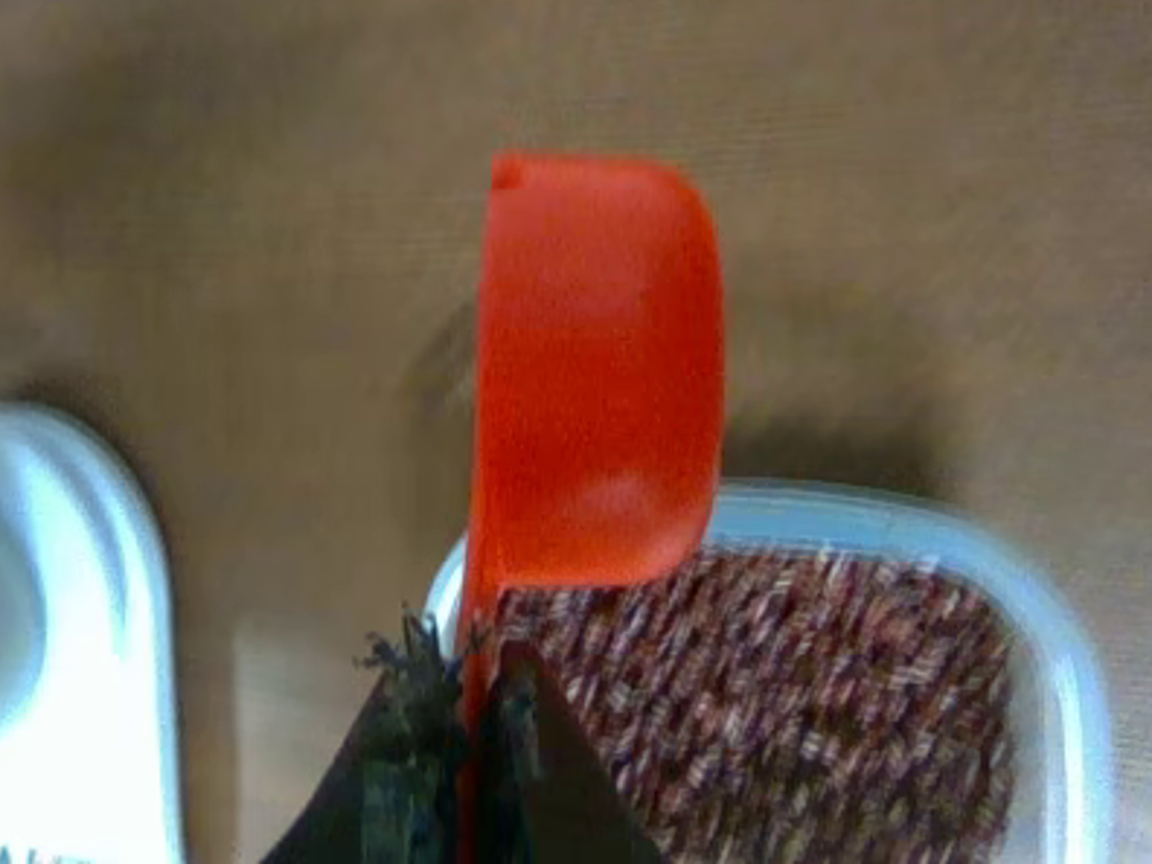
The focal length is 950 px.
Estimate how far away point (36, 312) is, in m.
0.409
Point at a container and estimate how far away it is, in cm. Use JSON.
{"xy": [766, 516], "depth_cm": 22.8}
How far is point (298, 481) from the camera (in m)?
0.359
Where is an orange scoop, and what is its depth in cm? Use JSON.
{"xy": [597, 283], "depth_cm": 10.0}
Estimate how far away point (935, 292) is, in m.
0.279
